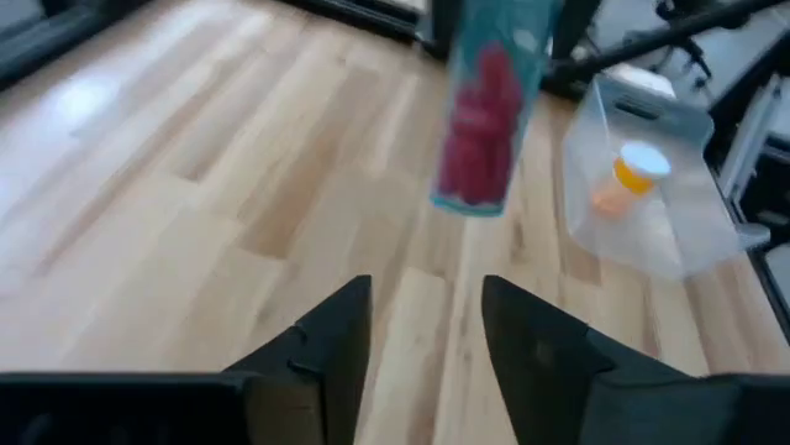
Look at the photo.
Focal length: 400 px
> What's the forward offset of the yellow-orange bottle from the fingertips along the tool axis? Answer in mm.
265
> what sideways move puts the gripper in line with the yellow-orange bottle? Answer in mm. Positive means right.
215
